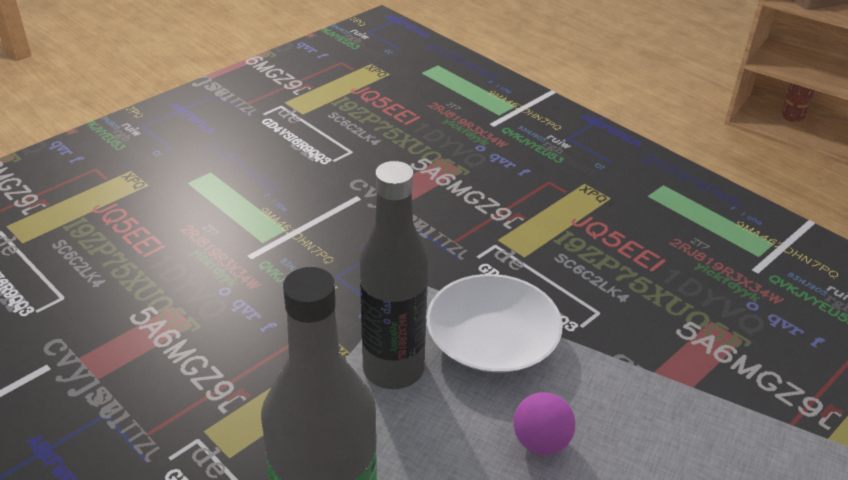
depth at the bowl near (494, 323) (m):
0.925
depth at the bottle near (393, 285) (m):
0.775
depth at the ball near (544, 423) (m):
0.775
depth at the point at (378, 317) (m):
0.804
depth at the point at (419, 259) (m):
0.778
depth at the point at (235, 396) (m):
0.852
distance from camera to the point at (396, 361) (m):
0.837
